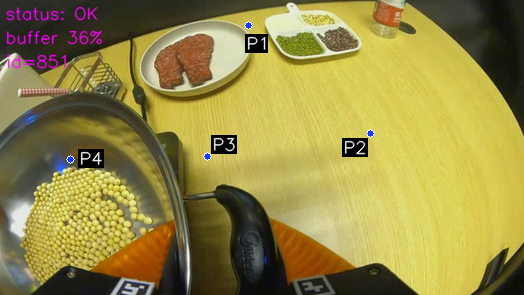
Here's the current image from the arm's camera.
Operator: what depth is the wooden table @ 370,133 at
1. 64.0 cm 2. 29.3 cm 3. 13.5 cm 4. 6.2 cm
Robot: 2. 29.3 cm
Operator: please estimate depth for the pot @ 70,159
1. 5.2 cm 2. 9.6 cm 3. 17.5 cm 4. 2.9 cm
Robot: 3. 17.5 cm
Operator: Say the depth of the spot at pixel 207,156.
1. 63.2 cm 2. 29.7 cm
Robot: 2. 29.7 cm
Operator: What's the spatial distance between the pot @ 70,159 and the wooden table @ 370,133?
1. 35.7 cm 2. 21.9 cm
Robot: 1. 35.7 cm
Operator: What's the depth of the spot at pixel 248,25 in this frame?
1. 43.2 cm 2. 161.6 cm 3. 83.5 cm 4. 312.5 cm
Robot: 1. 43.2 cm
